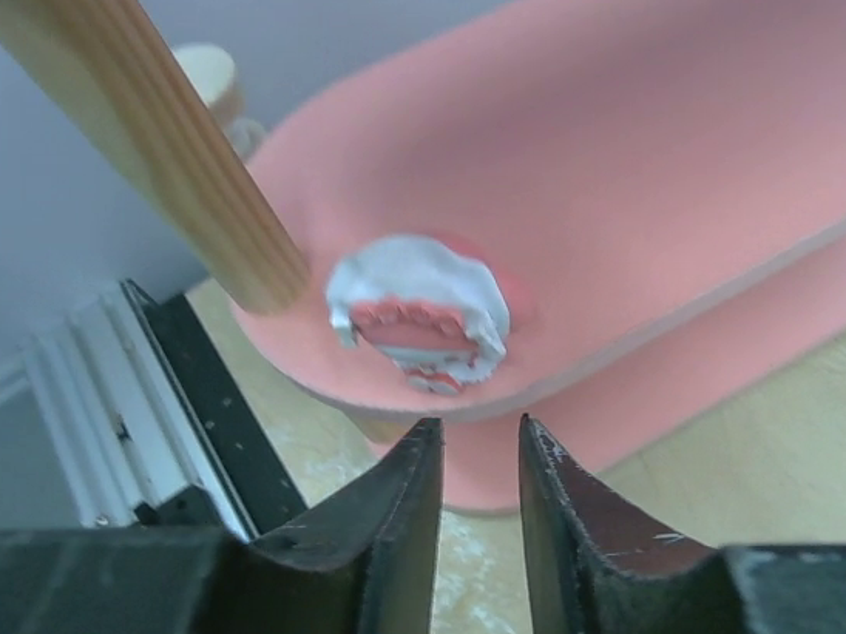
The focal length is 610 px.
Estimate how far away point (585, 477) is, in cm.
10.3
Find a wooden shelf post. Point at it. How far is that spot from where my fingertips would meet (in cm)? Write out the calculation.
Where the fingertips would meet: at (477, 431), depth ≈ 14.9 cm
Wooden shelf post: at (178, 148), depth ≈ 15.9 cm
Forward = object depth - fingertip depth = 15.9 - 14.9 = 1.0 cm
Right of the fingertips ≈ -7.9 cm
Down from the fingertips ≈ -7.3 cm
Straight-line distance = √(forward² + right² + down²) = √(1.0² + (-7.9)² + (-7.3)²) = 10.8 cm
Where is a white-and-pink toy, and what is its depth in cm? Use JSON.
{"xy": [420, 310], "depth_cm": 16.1}
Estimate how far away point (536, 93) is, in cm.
25.9
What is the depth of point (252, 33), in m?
0.40
